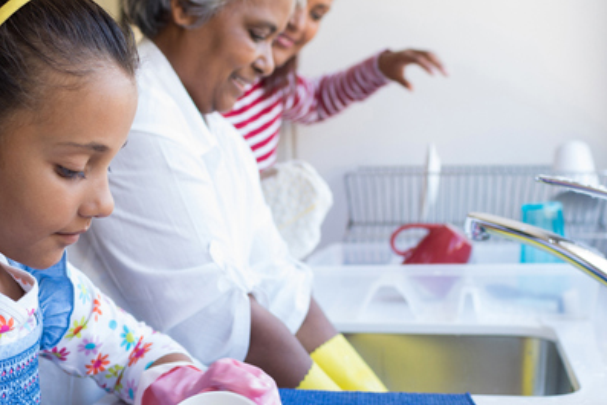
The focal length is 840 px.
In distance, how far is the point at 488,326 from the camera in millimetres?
1349

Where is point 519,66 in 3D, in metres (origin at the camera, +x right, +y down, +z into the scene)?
(0.55, -0.34, 2.21)

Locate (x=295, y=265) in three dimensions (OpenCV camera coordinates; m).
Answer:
(-0.01, 0.11, 1.50)

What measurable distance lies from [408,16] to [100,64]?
1.60 meters

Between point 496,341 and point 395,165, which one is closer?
point 496,341

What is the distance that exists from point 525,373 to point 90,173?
0.87 meters

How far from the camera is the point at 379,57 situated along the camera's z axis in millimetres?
2138

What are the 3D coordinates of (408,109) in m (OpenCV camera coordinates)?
(0.28, -0.24, 2.27)

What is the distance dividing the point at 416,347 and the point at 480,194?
36.2 inches

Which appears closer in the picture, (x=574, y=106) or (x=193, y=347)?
(x=193, y=347)

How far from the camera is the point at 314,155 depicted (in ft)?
7.63

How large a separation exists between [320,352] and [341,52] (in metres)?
1.18

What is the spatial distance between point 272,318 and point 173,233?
0.19 metres

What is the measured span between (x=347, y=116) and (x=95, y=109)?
157 cm

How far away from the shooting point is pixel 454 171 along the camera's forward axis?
87.5 inches

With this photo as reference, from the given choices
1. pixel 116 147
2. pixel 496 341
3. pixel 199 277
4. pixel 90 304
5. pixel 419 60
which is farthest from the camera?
pixel 419 60

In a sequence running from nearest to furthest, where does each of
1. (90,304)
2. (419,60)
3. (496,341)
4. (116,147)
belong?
(116,147), (90,304), (496,341), (419,60)

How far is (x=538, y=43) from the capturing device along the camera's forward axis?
2200mm

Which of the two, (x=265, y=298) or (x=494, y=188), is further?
(x=494, y=188)

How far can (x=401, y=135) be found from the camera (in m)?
2.28

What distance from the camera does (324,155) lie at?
2319 millimetres

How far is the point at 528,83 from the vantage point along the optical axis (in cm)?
221

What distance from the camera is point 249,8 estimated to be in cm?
125
